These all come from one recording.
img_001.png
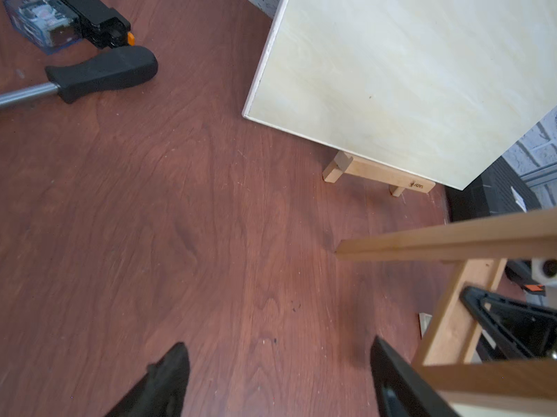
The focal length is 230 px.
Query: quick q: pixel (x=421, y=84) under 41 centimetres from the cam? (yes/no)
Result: yes
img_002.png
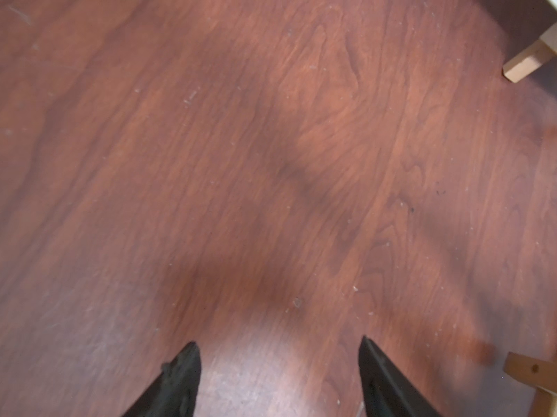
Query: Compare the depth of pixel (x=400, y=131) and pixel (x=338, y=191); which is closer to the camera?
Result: pixel (x=338, y=191)
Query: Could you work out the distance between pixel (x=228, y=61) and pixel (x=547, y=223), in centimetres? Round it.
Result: 36 centimetres
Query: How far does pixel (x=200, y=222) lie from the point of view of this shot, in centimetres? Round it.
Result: 13 centimetres
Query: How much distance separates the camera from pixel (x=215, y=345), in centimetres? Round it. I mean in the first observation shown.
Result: 19 centimetres
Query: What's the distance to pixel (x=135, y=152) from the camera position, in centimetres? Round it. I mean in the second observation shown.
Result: 13 centimetres
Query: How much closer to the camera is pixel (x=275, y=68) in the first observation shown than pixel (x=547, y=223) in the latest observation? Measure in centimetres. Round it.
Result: 6 centimetres
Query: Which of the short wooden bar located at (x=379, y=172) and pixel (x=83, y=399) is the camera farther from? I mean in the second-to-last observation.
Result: the short wooden bar located at (x=379, y=172)
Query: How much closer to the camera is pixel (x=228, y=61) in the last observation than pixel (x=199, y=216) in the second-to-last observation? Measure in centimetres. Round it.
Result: 7 centimetres
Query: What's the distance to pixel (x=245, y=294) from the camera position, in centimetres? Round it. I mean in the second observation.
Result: 14 centimetres
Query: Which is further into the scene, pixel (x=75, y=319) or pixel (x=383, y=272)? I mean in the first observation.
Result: pixel (x=383, y=272)
